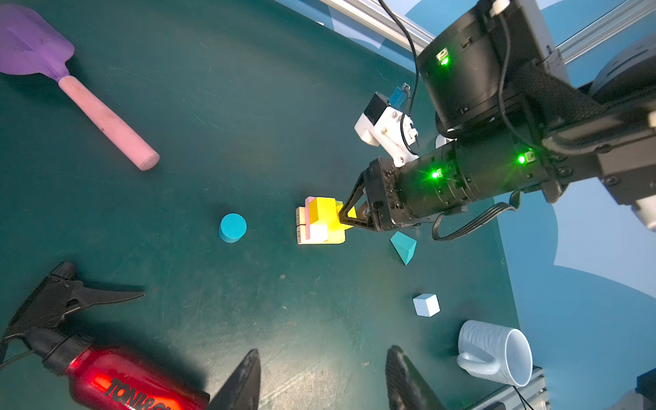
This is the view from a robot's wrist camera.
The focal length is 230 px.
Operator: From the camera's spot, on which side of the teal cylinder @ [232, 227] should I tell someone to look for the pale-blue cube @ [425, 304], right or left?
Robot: Right.
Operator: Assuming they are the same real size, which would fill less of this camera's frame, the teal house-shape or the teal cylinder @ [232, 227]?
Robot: The teal house-shape.
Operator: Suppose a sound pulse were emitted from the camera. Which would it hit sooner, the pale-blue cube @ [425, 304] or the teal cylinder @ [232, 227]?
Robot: The teal cylinder.
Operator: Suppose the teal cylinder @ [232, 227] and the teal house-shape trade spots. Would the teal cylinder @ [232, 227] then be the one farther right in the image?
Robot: Yes.
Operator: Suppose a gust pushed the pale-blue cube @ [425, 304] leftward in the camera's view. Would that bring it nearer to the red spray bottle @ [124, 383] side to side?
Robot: Yes.
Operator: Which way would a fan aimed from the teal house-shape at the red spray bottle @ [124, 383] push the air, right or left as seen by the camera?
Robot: Left.
